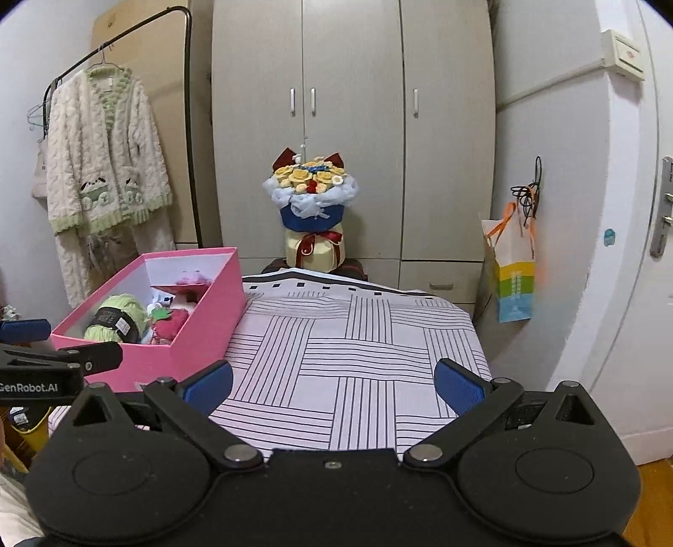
Q1. Depth of the box at pixel (x=202, y=320) from the viewer? Answer in cm. Tell me briefly.
A1. Maybe 36.1 cm.

Q2. What distance separates the cloth at pixel (x=358, y=349) from the yarn at pixel (x=116, y=320)? Answer in cm. Tell me briefly.
A2. 35.2 cm or so.

Q3. Compute the depth of the yarn at pixel (x=116, y=320) in camera coordinates. Answer in cm. Tell me briefly.
A3. Estimated at 35.8 cm.

Q4. Depth to the cloth at pixel (x=358, y=349), please. Answer in cm. Answer in a sentence.
A4. I'd estimate 45.2 cm.

Q5. Tell me the distance between the spot at pixel (x=558, y=357) and the box at pixel (x=202, y=320). Answer in cm. Answer in a sentence.
A5. The distance is about 73.7 cm.

Q6. the spot at pixel (x=558, y=357) vs the spot at pixel (x=133, y=242), which is further away
Answer in a sentence.
A6. The farther one is the spot at pixel (x=133, y=242).

Q7. Distance from the spot at pixel (x=468, y=127) to the spot at pixel (x=225, y=146)? Answer in cm. Tell me briefly.
A7. Close to 89.9 cm.

